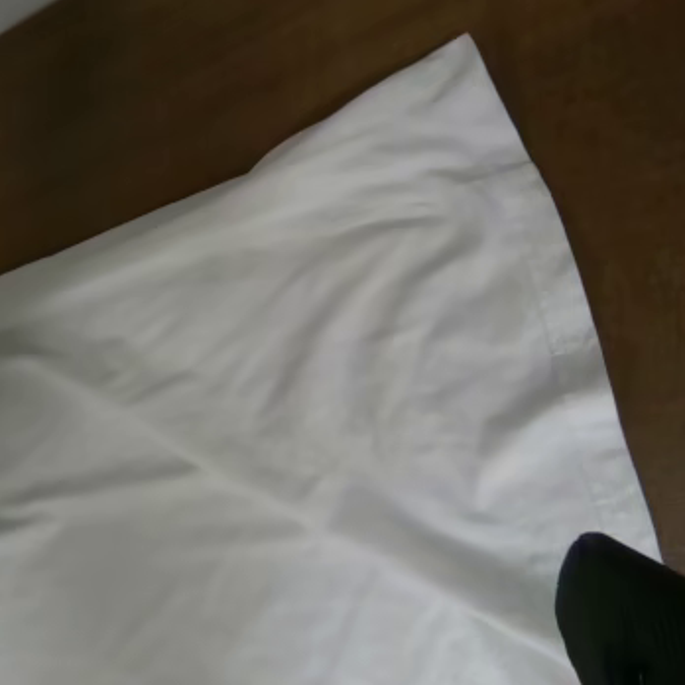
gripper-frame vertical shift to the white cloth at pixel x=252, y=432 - down 5 inches
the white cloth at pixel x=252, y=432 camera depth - 13 inches
